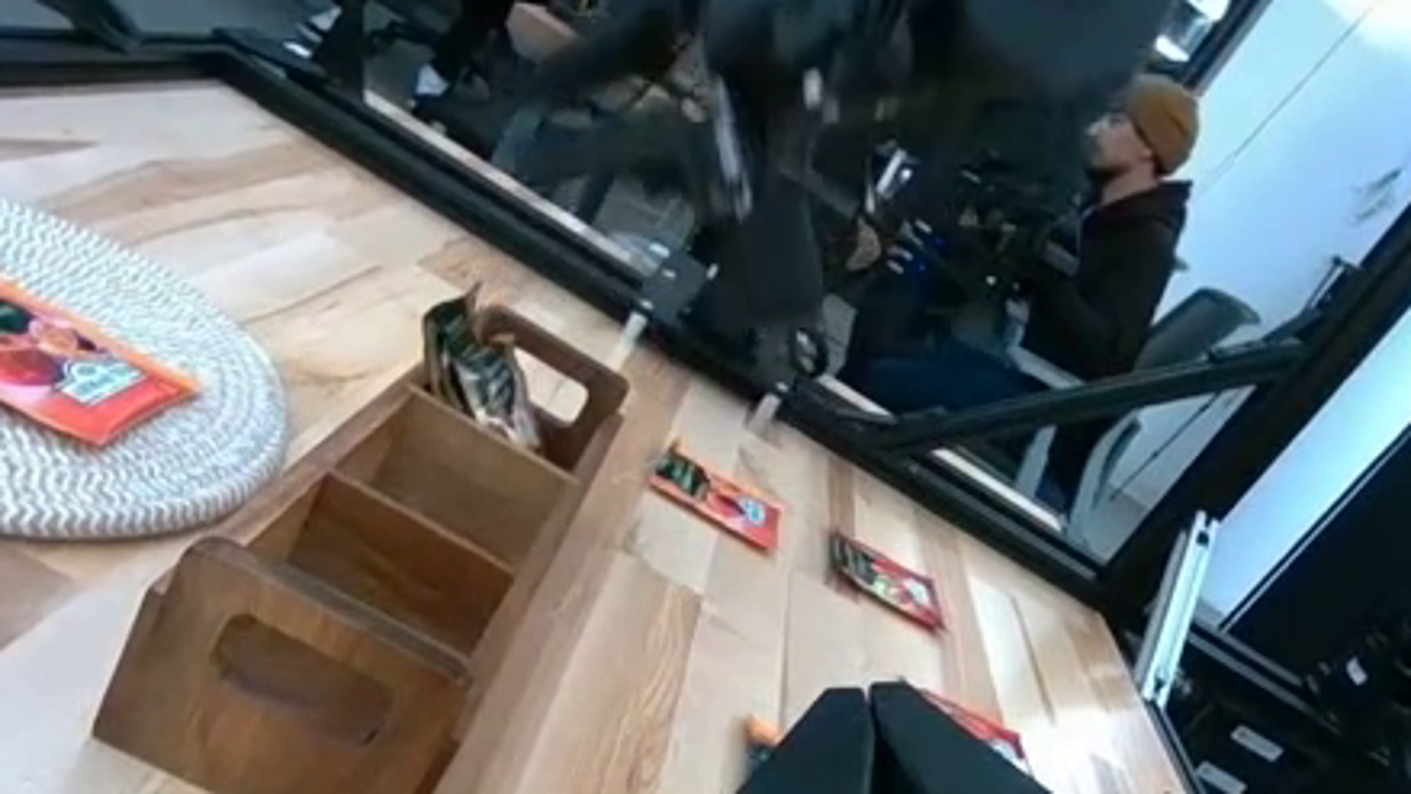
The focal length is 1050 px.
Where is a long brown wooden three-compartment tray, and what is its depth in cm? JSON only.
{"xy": [326, 631], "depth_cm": 23.5}
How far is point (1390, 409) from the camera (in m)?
3.124
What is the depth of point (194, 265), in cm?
46.1
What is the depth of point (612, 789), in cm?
34.3
